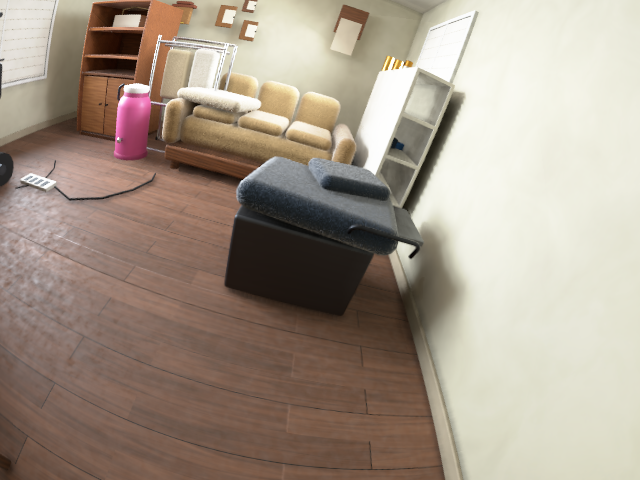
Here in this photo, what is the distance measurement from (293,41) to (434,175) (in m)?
2.934

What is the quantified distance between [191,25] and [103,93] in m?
1.744

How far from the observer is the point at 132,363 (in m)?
0.989

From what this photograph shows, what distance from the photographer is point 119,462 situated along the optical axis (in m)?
0.633

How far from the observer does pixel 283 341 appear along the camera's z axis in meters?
1.397

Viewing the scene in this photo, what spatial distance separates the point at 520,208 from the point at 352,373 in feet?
3.731

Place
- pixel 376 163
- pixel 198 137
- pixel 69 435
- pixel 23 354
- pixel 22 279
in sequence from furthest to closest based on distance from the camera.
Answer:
pixel 198 137 > pixel 376 163 > pixel 22 279 > pixel 23 354 > pixel 69 435

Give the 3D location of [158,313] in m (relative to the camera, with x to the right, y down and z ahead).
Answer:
(-0.806, 0.367, 1.260)

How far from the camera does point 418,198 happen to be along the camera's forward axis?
223.6 centimetres

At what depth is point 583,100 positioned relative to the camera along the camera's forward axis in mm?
741

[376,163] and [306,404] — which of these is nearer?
[306,404]

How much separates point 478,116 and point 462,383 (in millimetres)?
1580

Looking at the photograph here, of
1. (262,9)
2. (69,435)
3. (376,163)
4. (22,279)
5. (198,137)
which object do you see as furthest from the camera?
(262,9)

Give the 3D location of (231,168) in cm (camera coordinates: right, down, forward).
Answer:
(-83.1, -67.2, 258.0)

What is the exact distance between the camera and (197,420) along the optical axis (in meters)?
0.909

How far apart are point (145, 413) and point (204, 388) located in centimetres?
28.2

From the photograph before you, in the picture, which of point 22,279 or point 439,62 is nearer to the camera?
point 22,279

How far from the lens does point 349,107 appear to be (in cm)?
389.8

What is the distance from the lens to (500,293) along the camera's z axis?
1.106m

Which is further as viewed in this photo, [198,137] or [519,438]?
[198,137]

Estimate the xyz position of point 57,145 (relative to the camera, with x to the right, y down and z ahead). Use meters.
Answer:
(-3.088, -1.112, 2.282)

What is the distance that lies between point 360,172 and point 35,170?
3.007 m

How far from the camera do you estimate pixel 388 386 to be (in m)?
1.331
